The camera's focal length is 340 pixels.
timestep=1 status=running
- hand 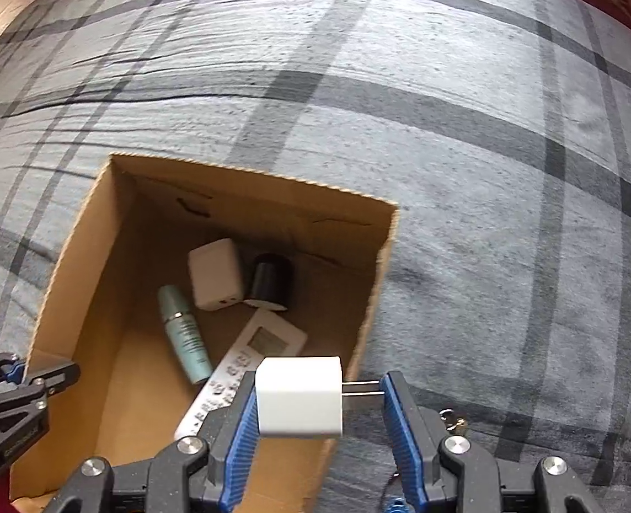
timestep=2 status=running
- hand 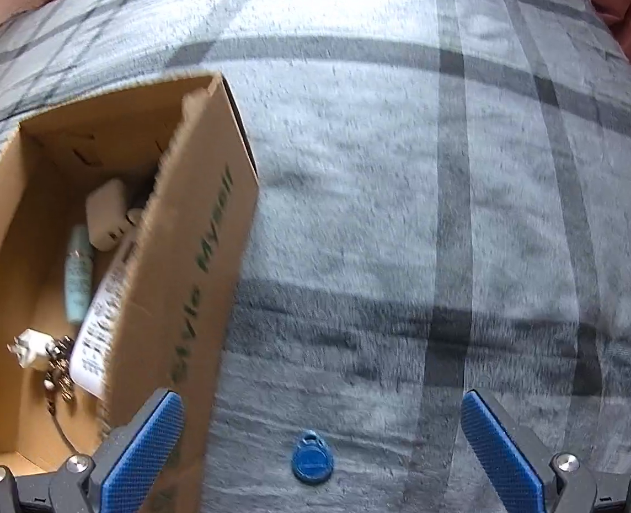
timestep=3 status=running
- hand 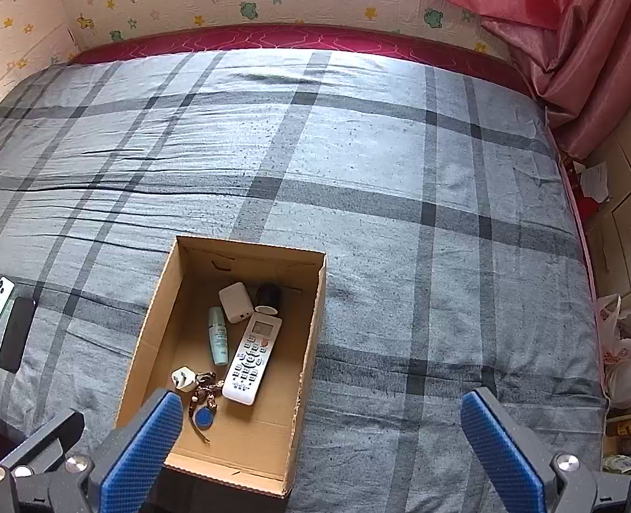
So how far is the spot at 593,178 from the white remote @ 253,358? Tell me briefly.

154.0 cm or so.

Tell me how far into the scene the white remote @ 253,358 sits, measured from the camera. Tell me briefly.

45.2 cm from the camera.

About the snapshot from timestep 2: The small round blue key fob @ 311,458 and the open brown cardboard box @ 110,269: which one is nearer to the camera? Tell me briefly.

Going with the small round blue key fob.

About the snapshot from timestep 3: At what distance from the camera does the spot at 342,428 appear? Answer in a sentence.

It's about 42.1 cm away.

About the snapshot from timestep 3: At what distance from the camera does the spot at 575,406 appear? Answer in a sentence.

The camera is 39.8 cm from the spot at 575,406.

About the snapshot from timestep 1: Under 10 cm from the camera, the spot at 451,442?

yes

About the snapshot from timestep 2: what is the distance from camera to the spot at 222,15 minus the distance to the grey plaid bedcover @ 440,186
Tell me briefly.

Estimated 13.5 cm.

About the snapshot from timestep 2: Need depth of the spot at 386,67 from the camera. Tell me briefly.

Looks like 30.9 cm.

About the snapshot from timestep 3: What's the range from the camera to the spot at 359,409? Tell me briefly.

Close to 43.5 cm.

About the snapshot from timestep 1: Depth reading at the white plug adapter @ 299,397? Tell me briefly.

About 10.5 cm from the camera.

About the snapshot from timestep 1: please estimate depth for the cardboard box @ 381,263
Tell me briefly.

Estimated at 17.0 cm.

